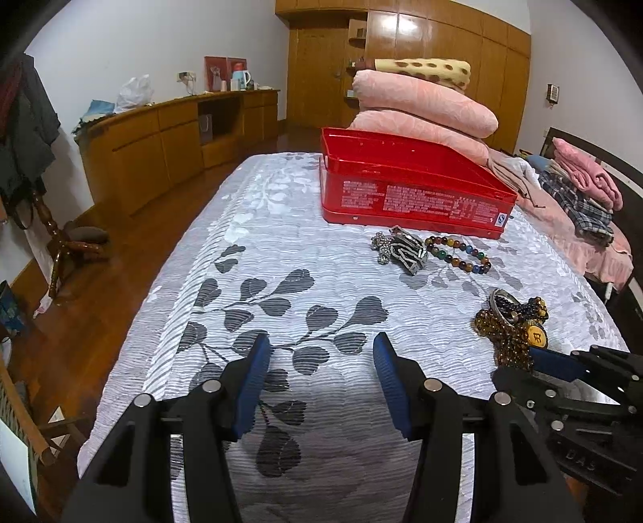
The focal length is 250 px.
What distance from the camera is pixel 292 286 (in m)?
0.182

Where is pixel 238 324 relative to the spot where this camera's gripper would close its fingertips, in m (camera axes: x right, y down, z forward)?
(-0.053, -0.002, 0.022)

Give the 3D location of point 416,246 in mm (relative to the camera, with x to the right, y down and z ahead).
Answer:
(80, -24, 197)

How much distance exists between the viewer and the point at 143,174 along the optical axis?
1107mm

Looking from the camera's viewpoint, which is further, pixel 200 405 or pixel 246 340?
pixel 246 340

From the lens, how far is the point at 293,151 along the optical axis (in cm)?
215.4

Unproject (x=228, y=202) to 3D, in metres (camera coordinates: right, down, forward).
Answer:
(-0.114, -0.088, 0.280)

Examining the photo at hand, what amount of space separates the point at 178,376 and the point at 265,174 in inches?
12.44

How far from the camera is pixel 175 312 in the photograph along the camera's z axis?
15.2 cm

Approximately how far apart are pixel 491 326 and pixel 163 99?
2358 millimetres

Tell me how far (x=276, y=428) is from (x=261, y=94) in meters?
2.716

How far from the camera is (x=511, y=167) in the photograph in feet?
2.748

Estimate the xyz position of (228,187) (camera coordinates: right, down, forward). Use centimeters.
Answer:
(-13.1, -12.2, 31.8)

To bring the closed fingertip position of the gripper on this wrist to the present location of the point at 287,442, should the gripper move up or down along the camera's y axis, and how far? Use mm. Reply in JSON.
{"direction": "down", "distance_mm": 47}

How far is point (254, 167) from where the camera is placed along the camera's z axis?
1.248 ft

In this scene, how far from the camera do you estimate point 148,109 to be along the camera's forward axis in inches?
36.50

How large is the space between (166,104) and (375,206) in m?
1.627

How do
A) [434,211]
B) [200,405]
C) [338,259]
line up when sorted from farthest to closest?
[434,211] → [338,259] → [200,405]

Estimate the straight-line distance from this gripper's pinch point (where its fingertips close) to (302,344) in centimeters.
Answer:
2.0

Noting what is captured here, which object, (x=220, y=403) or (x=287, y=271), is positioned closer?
(x=220, y=403)

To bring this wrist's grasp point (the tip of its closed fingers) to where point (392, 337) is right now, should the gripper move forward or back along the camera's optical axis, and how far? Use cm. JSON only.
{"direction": "forward", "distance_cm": 2.2}

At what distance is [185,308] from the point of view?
155 mm

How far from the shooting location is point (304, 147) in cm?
231.8

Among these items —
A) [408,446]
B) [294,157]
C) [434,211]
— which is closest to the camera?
[408,446]

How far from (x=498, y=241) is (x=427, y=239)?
0.412ft

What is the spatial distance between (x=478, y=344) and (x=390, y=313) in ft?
0.236

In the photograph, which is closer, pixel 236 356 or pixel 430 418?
pixel 430 418
